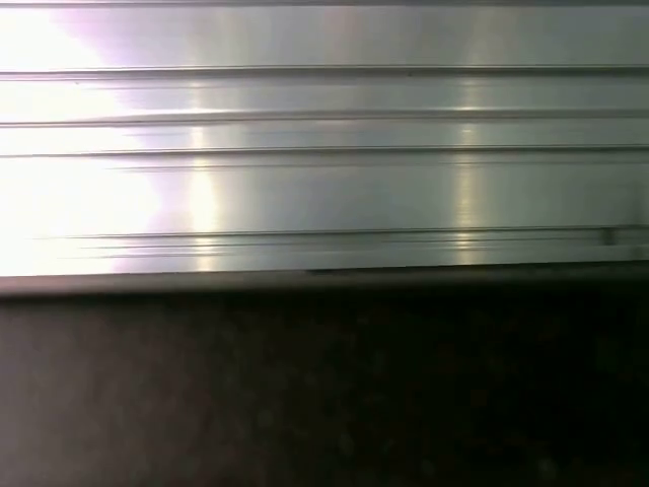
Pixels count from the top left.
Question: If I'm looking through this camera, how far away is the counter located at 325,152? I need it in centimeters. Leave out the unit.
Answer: 20.2

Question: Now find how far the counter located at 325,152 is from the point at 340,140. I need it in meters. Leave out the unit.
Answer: 0.010

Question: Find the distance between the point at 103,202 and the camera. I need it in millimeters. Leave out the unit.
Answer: 200

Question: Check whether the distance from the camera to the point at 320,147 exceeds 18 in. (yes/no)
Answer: no

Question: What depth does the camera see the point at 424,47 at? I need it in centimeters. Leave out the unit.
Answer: 19.7

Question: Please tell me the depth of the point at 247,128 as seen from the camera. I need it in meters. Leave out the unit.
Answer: 0.198

